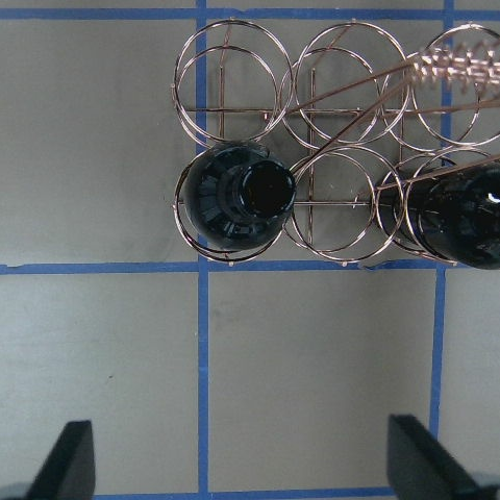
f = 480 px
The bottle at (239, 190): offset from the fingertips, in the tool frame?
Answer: 0.005 meters right; 0.080 meters up; 0.063 meters forward
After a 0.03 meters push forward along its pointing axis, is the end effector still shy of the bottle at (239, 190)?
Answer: Yes
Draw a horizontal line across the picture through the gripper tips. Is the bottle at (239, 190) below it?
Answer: No
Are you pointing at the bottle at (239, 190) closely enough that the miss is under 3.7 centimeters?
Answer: No
